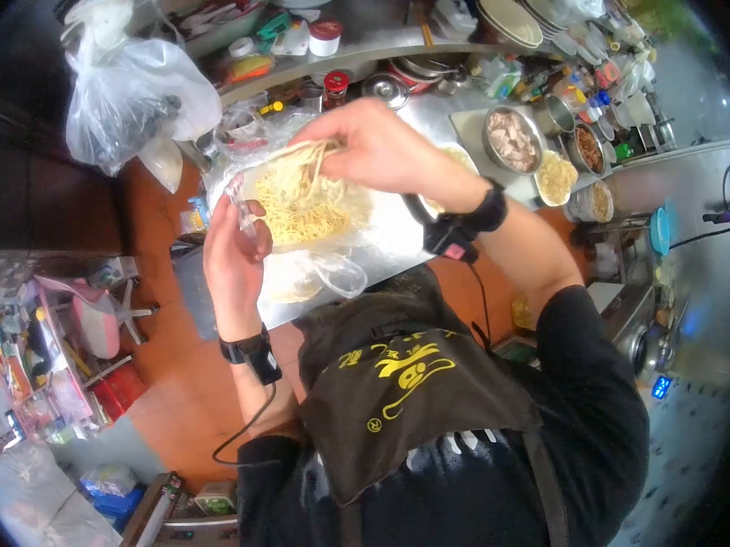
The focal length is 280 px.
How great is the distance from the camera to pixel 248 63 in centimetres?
38.6

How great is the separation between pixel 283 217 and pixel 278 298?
0.20 metres

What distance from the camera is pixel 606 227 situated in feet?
5.08

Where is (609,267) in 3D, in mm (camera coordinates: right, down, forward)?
(2065, -62, 1682)

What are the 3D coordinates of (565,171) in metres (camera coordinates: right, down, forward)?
(0.705, -0.358, 0.745)

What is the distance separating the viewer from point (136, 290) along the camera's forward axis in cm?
129.5

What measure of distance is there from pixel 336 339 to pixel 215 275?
0.24 m

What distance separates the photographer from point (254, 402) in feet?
1.15

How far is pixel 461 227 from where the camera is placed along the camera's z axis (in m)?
0.25

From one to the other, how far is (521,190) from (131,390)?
7.779ft

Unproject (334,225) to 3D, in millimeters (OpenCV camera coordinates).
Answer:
(-66, -107, 612)

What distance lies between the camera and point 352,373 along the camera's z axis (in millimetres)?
344

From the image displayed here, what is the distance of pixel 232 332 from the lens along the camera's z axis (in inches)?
12.08

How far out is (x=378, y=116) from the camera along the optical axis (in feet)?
0.64

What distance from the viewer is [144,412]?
1.23m

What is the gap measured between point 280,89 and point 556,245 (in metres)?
0.69

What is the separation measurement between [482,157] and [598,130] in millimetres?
782

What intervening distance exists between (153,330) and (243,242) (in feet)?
5.18
